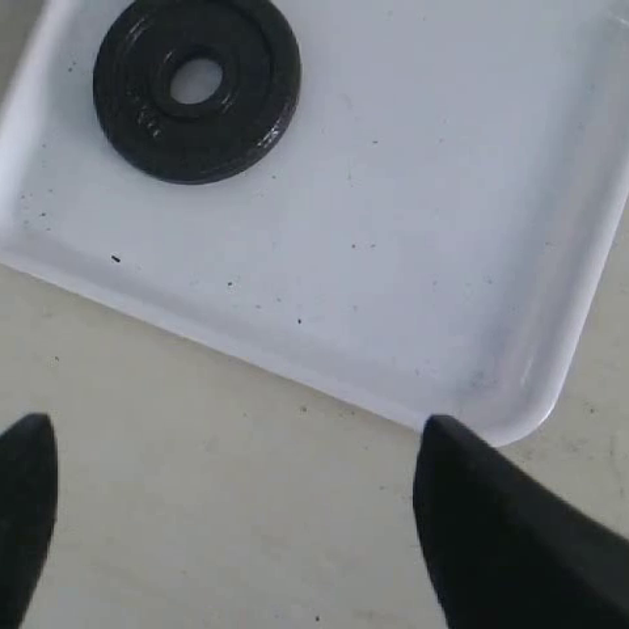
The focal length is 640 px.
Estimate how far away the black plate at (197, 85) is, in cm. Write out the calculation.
Physical size ≈ 9.1 cm
Edge pixels: (95, 91), (298, 91)
Size in pixels = 298 - 95 = 203 px
Depth = focal length · physical size / size in pixels = 640 · 9.1 / 203 = 28.7 cm
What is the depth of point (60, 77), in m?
0.309
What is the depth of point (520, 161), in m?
0.265
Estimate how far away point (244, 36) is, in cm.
28.1
